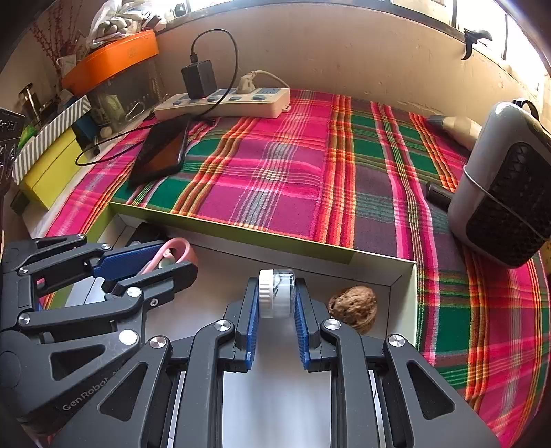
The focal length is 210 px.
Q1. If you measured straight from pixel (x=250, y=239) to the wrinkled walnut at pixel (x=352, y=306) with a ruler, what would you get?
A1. Close to 6.8 centimetres.

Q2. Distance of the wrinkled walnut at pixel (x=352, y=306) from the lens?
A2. The depth is 9.6 centimetres.

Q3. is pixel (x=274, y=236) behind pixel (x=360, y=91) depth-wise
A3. no

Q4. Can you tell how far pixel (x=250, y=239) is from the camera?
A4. About 12.4 centimetres from the camera.

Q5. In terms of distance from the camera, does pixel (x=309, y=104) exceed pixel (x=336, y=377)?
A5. yes

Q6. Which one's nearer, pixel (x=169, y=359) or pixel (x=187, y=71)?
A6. Should be pixel (x=169, y=359).

